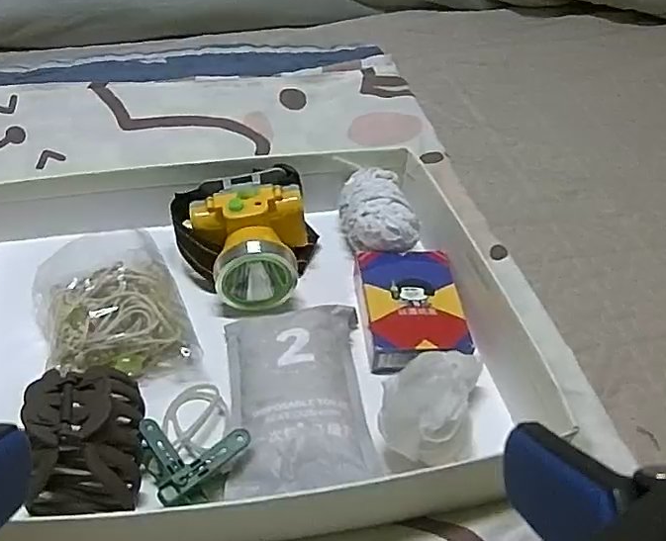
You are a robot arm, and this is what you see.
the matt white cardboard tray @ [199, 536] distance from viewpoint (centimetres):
31.2
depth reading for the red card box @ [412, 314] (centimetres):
44.1
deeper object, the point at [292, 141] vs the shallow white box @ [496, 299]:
point at [292, 141]
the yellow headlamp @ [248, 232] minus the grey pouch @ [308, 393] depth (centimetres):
6.8
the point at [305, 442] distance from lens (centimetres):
35.9
